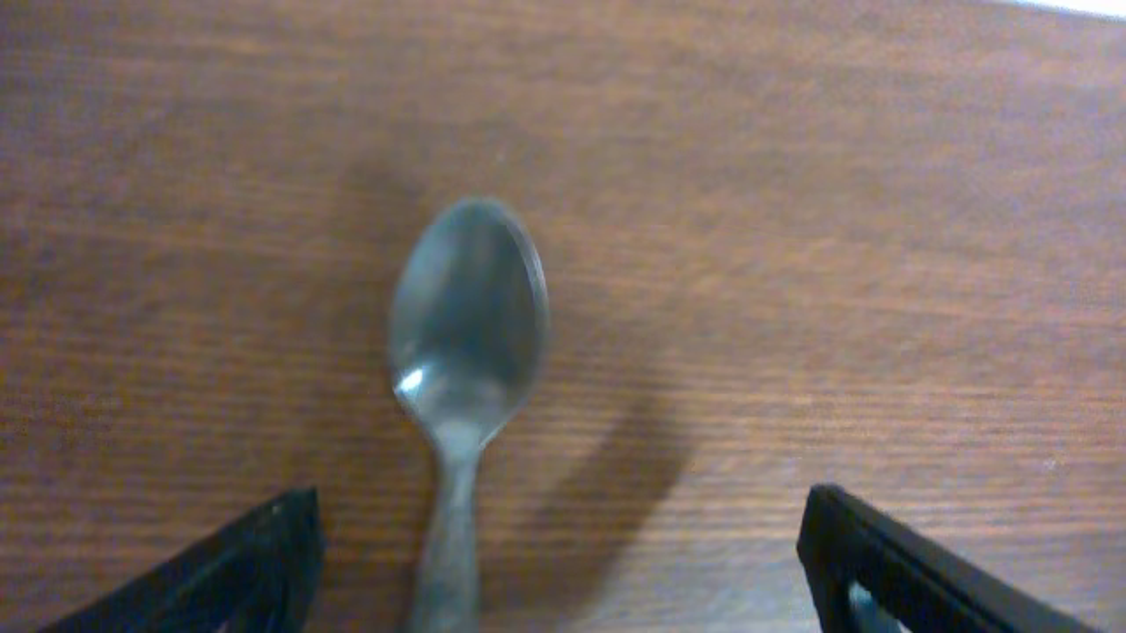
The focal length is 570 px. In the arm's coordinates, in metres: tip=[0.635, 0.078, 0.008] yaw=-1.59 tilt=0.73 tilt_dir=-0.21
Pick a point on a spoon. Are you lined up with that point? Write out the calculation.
Spoon: pixel (467, 345)
Where the gripper would land if it went straight down: (546, 513)
Gap right in the picture ≈ -0.017 m
Gap up in the picture ≈ 0.032 m
Picture right, in the arm's axes = (cos(yaw), sin(yaw)) = (cos(-1.59), sin(-1.59)) = (-0.019, -1.000)
Picture up, in the arm's axes = (-sin(yaw), cos(yaw)) = (1.000, -0.019)
Move = gap right * picture right + gap up * picture up = -0.017 * (-0.019, -1.000) + 0.032 * (1.000, -0.019) = (0.032, 0.016) m
New position = tip + move = (0.635, 0.078) + (0.032, 0.016) = (0.667, 0.094) m
Distance to move = sqrt(0.032^2 + 0.016^2) = 0.036 m
Lined up (within 0.02 m)? 0.036 >= 0.02, so no
